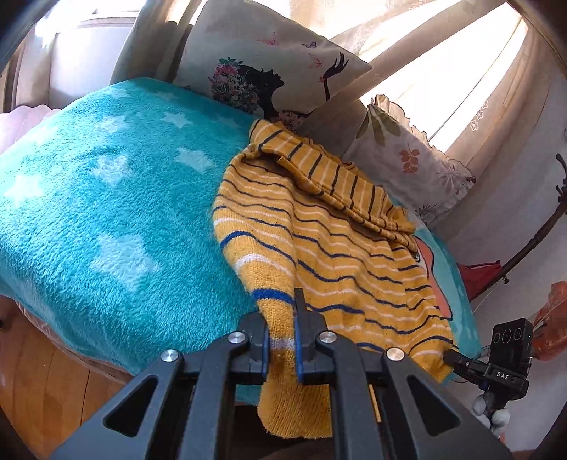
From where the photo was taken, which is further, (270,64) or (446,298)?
(446,298)

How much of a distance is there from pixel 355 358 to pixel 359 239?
28.1 cm

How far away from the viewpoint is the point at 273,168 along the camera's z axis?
12.24 inches

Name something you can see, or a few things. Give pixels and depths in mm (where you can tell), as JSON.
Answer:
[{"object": "turquoise blanket", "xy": [106, 212], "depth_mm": 147}, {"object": "wooden floor", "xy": [53, 389]}, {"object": "small yellow sweater", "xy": [319, 255], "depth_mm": 242}]

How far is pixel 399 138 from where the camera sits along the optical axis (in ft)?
1.516

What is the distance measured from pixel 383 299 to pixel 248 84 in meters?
0.460

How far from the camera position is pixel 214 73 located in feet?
1.130

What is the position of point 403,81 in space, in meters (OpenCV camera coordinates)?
(0.318, -0.407, 0.392)

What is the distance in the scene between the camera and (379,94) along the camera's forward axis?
40.6cm

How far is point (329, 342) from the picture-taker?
74 mm

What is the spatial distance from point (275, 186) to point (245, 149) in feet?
0.256

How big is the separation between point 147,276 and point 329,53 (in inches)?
18.28

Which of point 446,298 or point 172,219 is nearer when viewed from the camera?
point 172,219

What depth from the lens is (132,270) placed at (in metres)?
0.134

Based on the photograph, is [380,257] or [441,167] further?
[441,167]

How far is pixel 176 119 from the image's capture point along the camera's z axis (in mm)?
289

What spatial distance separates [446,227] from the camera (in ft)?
2.295

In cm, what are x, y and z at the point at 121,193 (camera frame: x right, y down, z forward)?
(-15.5, -4.2, 16.6)
